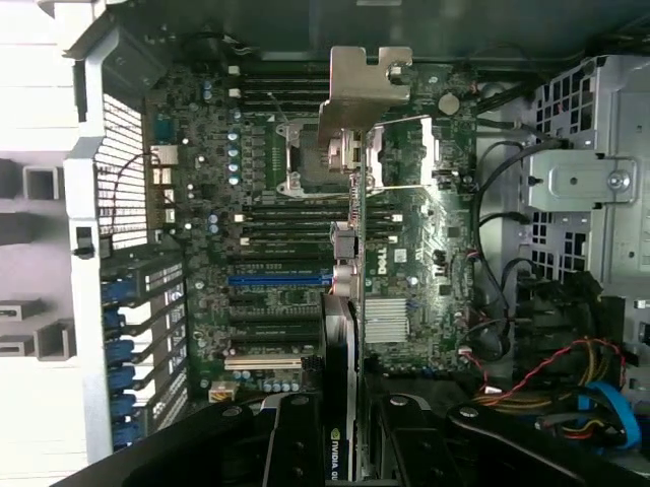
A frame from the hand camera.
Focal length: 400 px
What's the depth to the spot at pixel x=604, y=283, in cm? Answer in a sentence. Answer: The spot at pixel x=604, y=283 sits 32 centimeters from the camera.
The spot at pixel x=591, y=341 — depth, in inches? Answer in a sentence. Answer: The estimated depth of the spot at pixel x=591, y=341 from the camera is 13 inches.
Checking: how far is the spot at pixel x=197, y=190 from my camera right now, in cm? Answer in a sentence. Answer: The distance between the lens and the spot at pixel x=197, y=190 is 38 centimeters.
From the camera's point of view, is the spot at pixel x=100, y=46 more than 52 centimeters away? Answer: No
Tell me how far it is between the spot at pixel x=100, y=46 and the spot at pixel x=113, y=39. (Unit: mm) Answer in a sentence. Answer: The estimated distance from the spot at pixel x=113, y=39 to the spot at pixel x=100, y=46 is 9 millimeters.
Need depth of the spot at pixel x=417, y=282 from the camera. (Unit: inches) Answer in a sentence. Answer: The camera sees the spot at pixel x=417, y=282 at a depth of 16 inches.
